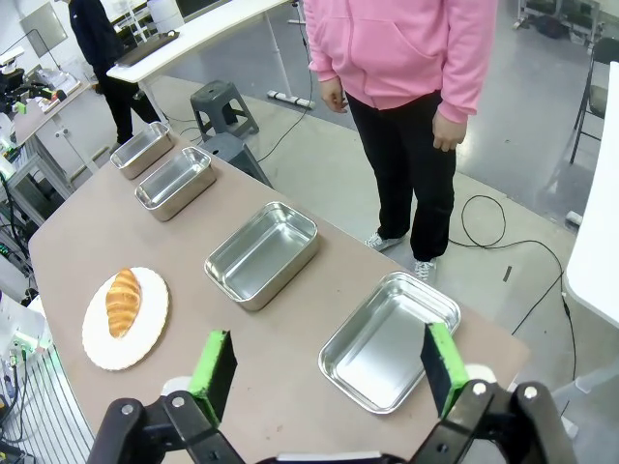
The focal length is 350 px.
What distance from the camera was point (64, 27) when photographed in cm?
409.8

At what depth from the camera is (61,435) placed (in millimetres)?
613

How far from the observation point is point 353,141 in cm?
218.7

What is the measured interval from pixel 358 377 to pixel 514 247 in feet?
4.45

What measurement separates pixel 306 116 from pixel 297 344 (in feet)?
7.40

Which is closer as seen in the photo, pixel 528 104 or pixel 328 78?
pixel 328 78

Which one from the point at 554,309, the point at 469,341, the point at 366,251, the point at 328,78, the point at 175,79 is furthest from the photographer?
the point at 175,79

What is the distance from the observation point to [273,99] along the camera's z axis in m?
2.77

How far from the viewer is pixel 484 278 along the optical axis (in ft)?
4.65

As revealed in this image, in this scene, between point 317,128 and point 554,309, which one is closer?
point 554,309

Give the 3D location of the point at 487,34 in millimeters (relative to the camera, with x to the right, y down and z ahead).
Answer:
(353, -409, 540)

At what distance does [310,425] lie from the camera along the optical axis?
1.431ft

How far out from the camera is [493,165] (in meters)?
1.77

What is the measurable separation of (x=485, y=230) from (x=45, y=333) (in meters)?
1.84

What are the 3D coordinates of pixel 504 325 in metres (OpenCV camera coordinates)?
(0.817, 0.358, 1.273)

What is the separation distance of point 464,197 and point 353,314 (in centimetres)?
147.2

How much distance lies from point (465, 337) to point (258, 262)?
1.223 feet

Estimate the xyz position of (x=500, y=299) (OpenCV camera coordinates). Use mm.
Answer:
(831, 257, 1345)

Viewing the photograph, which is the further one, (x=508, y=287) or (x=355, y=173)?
(x=355, y=173)

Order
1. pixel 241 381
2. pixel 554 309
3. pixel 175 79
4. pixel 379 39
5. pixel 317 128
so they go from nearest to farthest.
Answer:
pixel 241 381
pixel 379 39
pixel 554 309
pixel 317 128
pixel 175 79

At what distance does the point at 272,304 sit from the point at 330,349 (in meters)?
0.15

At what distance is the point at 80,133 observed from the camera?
3399 mm

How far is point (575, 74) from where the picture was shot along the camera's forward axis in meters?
2.18
